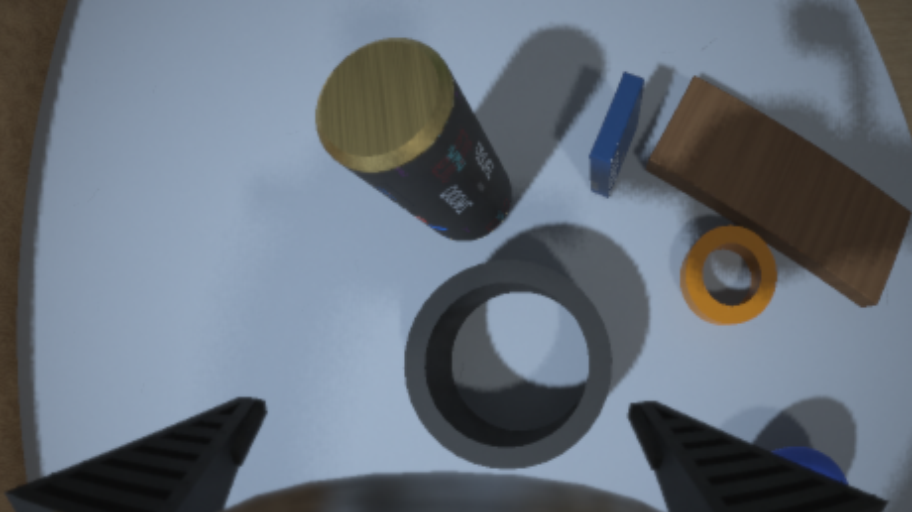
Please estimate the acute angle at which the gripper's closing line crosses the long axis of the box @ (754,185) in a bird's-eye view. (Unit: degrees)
34

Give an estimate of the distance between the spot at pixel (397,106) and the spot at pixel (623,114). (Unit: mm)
112

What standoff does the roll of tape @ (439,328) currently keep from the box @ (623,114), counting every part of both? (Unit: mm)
53

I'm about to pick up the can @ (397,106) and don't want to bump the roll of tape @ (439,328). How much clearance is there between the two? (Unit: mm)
23

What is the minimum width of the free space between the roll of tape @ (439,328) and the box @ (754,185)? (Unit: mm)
78

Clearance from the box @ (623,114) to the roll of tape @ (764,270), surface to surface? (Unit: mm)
53

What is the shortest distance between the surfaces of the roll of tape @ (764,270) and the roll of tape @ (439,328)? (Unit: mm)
47

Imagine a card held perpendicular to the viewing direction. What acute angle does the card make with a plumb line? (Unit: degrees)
72

